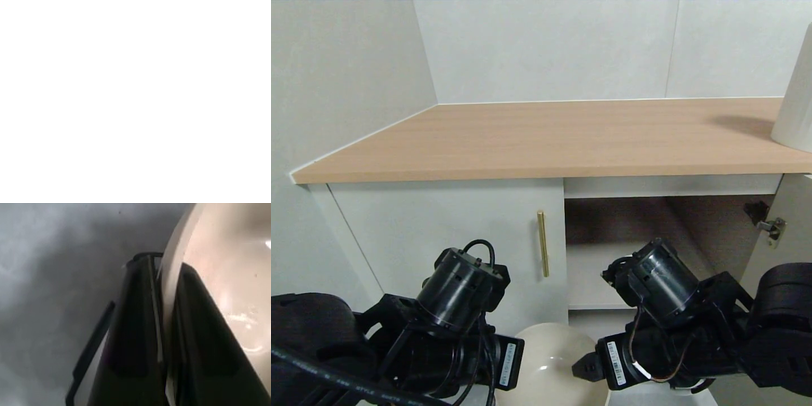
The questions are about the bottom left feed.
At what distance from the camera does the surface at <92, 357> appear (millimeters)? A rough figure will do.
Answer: 506mm
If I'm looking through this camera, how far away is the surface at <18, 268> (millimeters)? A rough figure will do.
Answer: 659mm
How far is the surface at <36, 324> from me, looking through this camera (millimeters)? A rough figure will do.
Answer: 685mm
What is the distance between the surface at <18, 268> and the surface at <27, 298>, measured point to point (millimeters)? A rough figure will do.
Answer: 60mm
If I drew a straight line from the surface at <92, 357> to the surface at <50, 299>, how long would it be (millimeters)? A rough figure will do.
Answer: 220mm
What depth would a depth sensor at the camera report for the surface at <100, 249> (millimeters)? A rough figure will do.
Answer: 675mm
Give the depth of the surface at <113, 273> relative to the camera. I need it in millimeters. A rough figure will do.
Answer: 688mm
